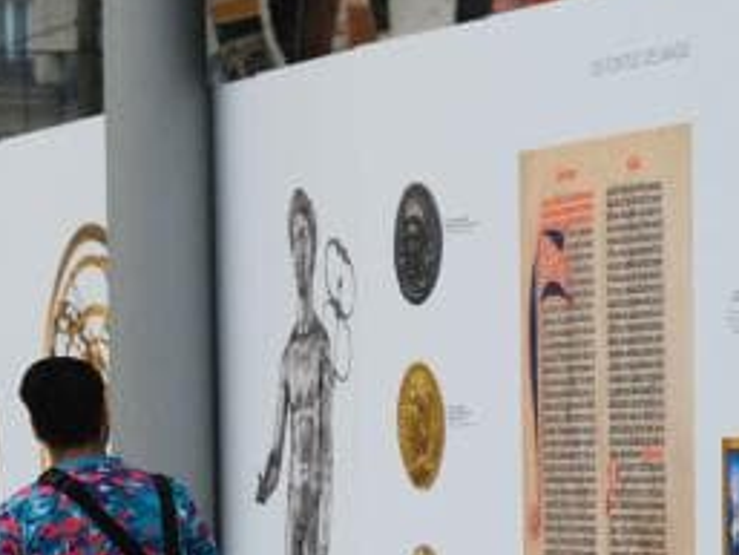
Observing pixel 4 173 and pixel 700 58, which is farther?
pixel 4 173

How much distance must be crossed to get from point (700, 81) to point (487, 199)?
3.68 ft

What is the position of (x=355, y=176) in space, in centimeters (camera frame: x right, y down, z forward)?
(-4, -27, 1056)

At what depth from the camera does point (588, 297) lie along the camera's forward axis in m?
9.21

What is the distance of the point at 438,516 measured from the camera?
394 inches

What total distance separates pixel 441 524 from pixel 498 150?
1.00m

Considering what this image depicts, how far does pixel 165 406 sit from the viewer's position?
11311mm

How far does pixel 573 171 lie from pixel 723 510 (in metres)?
1.06

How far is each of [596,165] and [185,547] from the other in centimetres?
198

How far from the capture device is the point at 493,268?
31.8ft

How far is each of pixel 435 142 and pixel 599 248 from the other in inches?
40.1

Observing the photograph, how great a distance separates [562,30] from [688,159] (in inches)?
29.0

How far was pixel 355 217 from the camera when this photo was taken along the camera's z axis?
10.6 metres

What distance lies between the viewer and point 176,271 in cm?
1135

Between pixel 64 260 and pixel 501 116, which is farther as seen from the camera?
pixel 64 260

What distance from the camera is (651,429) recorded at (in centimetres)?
890

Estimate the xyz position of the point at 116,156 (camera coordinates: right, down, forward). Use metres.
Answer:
(-0.74, -0.35, 11.54)

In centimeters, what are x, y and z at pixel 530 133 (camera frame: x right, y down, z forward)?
(39, -35, 950)

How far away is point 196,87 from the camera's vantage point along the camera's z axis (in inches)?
452

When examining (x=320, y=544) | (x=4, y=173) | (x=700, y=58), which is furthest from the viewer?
(x=4, y=173)

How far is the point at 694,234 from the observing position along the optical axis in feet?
28.6

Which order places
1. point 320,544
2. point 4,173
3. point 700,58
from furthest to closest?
point 4,173
point 320,544
point 700,58

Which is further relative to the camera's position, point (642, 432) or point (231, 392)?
point (231, 392)
